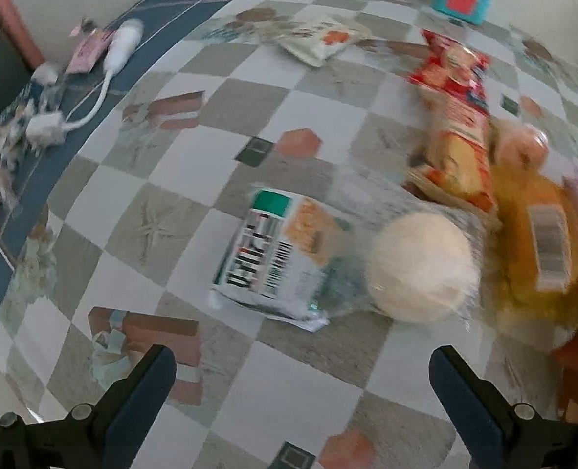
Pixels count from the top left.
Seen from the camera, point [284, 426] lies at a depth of 5 in.
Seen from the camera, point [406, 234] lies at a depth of 5 in.
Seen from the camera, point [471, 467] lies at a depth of 4 in.
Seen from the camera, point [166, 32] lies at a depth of 12 in.
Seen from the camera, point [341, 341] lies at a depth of 6 in.
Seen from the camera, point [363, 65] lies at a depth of 9 in.
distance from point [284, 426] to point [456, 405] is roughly 4 in
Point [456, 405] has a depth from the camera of 3 in.
